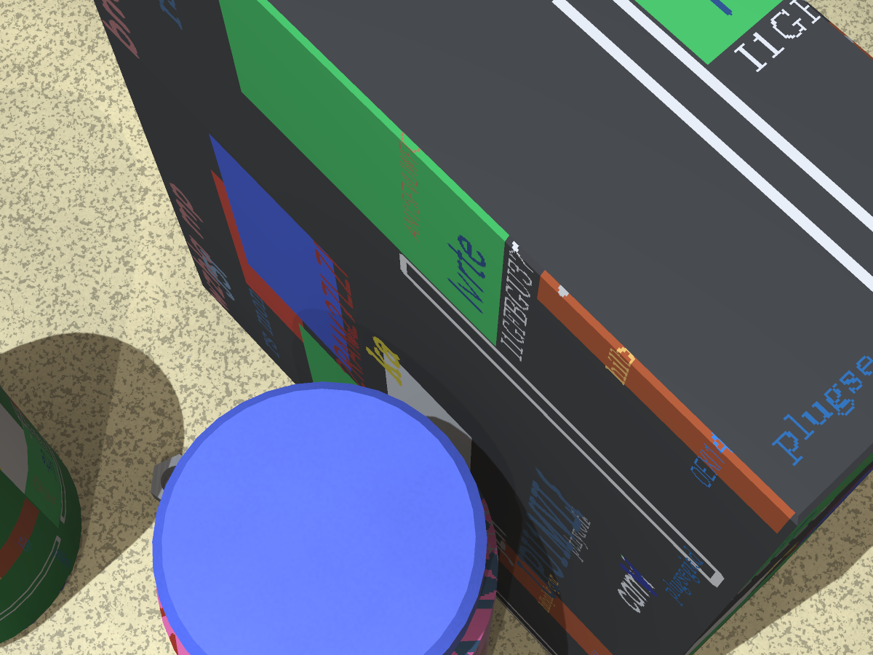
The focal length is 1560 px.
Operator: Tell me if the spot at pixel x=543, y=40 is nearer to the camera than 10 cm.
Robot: no
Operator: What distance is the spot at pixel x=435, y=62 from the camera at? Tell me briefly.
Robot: The spot at pixel x=435, y=62 sits about 21.9 cm away.
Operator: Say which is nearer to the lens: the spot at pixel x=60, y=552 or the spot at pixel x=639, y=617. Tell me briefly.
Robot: Closer: the spot at pixel x=639, y=617
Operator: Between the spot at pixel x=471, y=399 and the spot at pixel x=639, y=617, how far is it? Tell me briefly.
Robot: The distance is about 5.5 cm.
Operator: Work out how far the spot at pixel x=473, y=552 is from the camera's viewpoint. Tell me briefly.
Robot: About 26.6 cm.
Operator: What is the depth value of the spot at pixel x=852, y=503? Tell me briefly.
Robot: Maybe 42.3 cm.
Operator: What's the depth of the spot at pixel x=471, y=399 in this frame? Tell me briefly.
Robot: I'd say 28.5 cm.
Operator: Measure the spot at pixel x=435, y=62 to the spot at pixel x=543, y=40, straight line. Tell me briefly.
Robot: About 1.6 cm.
